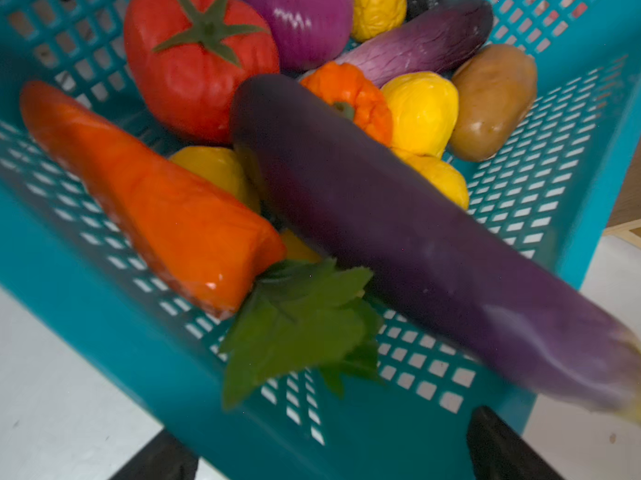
Aiming the tool tip at the basket at x=150, y=355 without moving forward requires 5 centimetres to the left and 3 centimetres up.
For the fingers to line up with the long eggplant at x=414, y=239, the hand should shift 3 centimetres to the right.
The camera sees the long eggplant at x=414, y=239 at a depth of 10 centimetres.
For the jaws to point directly at the long eggplant at x=414, y=239, the camera frame direction is up.
